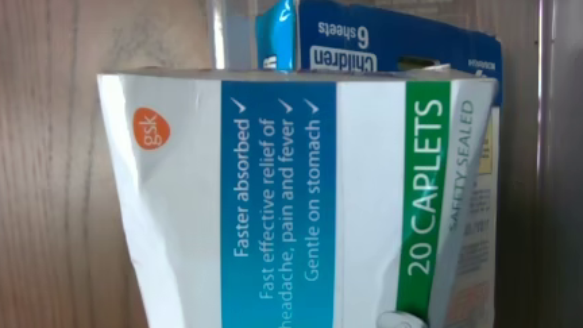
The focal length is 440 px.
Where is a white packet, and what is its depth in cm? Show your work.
Pixel: (296, 176)
Edge pixels: (134, 263), (455, 265)
Apparent size = sqrt((455 - 134)**2 + (265 - 263)**2) = 321 px
Real size ~ 4.7 cm
Distance from the camera = focal length * real size / apparent size = 440 * 4.7 / 321 = 6.4 cm
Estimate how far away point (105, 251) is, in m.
0.242
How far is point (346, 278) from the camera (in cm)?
6.4
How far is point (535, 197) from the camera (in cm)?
20.9
